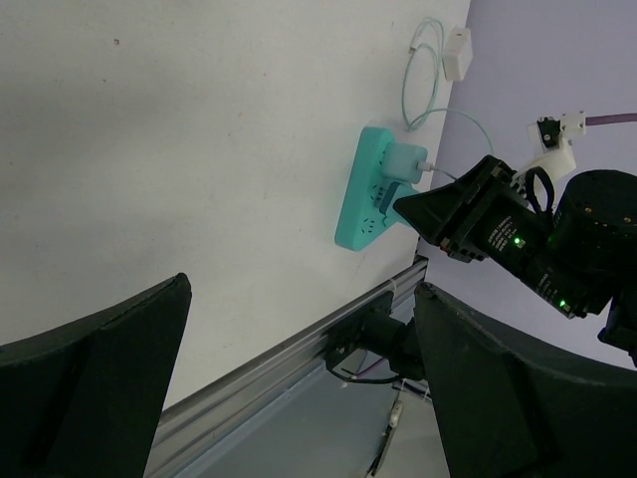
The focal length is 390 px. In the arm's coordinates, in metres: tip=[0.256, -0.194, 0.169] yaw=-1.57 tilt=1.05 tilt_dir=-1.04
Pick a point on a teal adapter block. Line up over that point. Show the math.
Teal adapter block: pixel (363, 223)
Where the gripper would land: (87, 207)
Offset right in the picture ≈ 0.292 m
Offset up in the picture ≈ -0.097 m
Picture right, in the arm's axes = (cos(yaw), sin(yaw)) = (cos(-1.57), sin(-1.57)) = (0.001, -1.000)
Picture up, in the arm's axes = (-sin(yaw), cos(yaw)) = (1.000, 0.001)
Move = offset right * picture right + offset up * picture up = 0.292 * (0.001, -1.000) + (-0.097) * (1.000, 0.001) = (-0.097, -0.292) m
Target = tip + move = (0.256, -0.194) + (-0.097, -0.292) = (0.159, -0.486) m
Distance to move = sqrt((-0.097)^2 + (-0.292)^2) = 0.308 m
Lined up already (within 0.02 m)? 0.308 >= 0.02, so no
